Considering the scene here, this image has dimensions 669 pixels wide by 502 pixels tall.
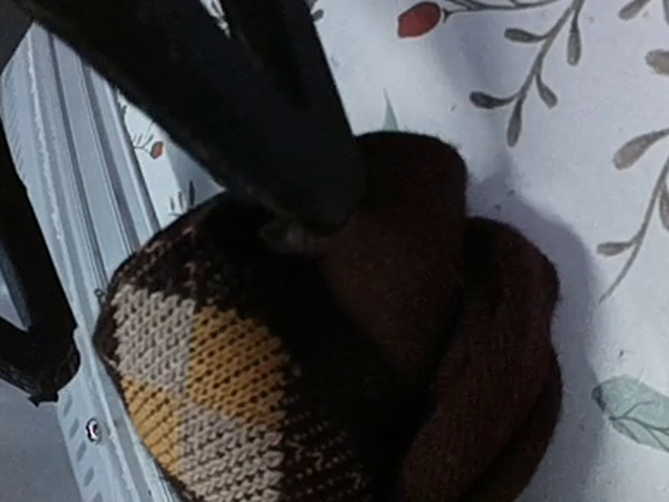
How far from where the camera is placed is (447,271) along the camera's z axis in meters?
0.081

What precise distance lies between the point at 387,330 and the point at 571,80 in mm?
48

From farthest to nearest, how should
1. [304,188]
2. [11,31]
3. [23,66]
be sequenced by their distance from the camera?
[23,66], [11,31], [304,188]

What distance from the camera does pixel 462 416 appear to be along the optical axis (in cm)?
7.3

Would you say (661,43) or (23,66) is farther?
(23,66)

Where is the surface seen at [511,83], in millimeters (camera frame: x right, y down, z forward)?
(30, -28, 92)

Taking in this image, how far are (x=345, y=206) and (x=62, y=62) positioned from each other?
240mm

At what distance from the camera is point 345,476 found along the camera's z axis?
0.230 ft

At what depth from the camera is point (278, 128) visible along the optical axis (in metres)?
0.068

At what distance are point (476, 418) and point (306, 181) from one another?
37 millimetres

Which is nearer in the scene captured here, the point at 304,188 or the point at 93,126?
the point at 304,188

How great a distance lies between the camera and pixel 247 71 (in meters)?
0.065

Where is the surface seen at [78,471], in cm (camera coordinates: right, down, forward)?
(-11.0, 9.7, 22.7)

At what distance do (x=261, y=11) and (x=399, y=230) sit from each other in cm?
3.7

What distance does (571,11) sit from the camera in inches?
3.29

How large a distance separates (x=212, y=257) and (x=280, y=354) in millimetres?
16

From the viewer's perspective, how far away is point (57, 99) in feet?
0.840

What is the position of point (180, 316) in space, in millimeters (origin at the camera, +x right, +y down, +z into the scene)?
(-21, 9, 77)

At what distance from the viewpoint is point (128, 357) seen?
0.257ft

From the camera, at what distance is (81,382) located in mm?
219

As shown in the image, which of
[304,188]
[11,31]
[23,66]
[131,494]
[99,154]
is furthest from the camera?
[23,66]

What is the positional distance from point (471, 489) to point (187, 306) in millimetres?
45

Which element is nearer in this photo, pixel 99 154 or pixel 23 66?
pixel 99 154
